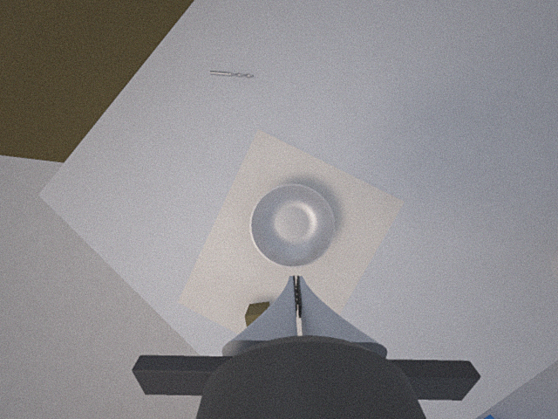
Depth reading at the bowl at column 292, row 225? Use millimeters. 369 mm
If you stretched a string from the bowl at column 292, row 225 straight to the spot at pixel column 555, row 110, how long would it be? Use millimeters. 452 mm
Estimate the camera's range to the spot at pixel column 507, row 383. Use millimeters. 372 mm
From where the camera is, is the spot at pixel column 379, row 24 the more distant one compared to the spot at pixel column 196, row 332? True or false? false
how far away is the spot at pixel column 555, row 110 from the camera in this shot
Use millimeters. 327 mm
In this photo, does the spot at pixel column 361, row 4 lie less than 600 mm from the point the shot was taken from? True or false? true
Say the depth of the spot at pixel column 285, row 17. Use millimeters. 344 mm
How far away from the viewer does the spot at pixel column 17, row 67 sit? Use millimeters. 347 mm
